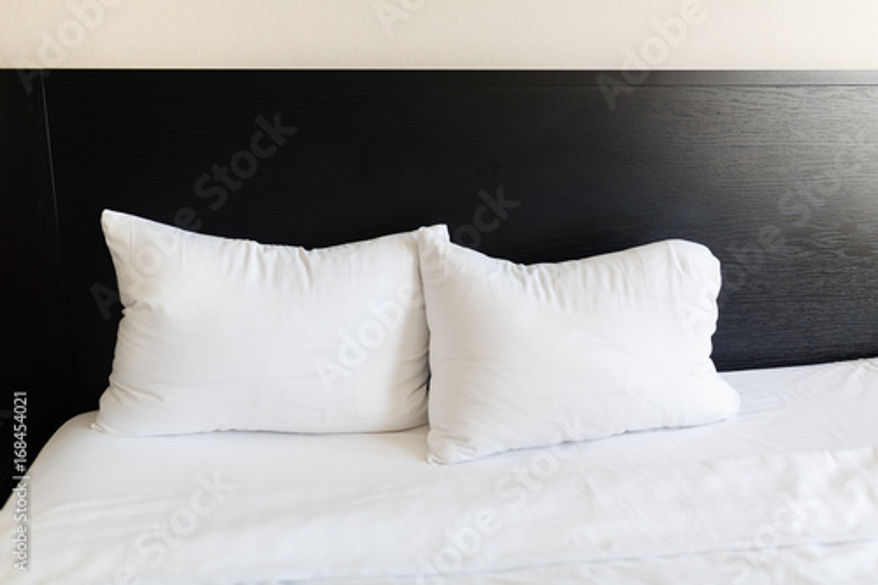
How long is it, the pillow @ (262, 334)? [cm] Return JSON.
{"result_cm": 61}

